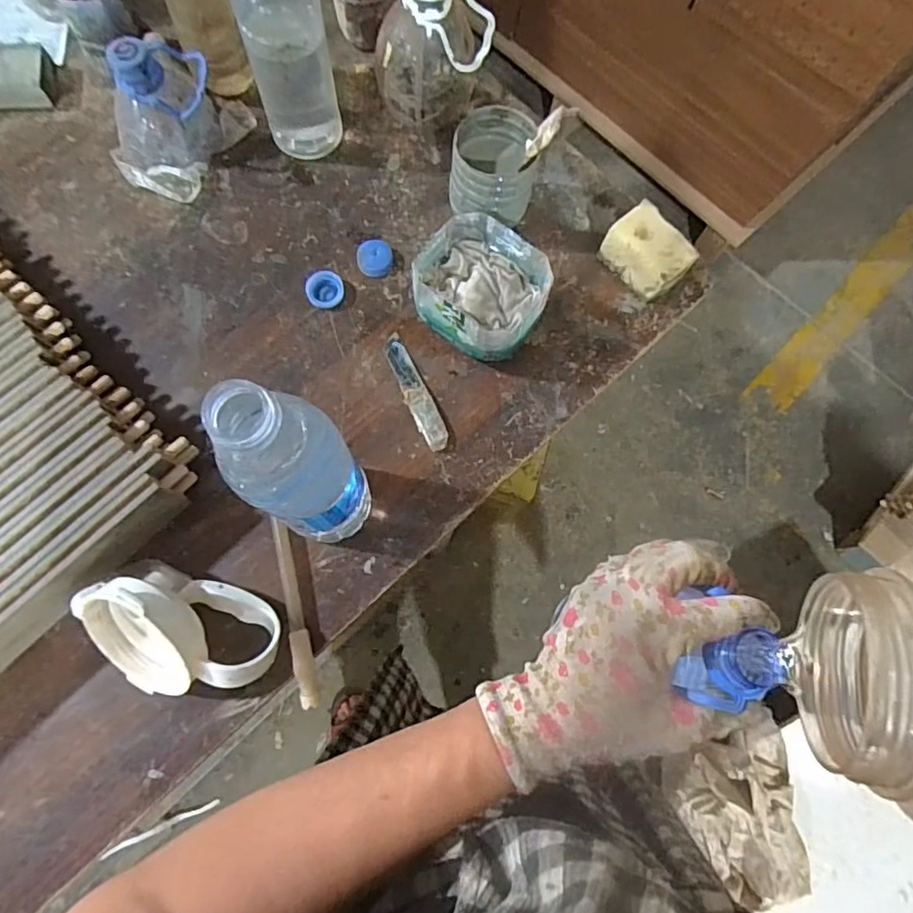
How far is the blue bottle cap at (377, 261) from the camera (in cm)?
50.2
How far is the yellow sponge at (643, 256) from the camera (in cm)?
50.0
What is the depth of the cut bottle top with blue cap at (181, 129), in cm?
49.0
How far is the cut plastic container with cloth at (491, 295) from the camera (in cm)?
46.7
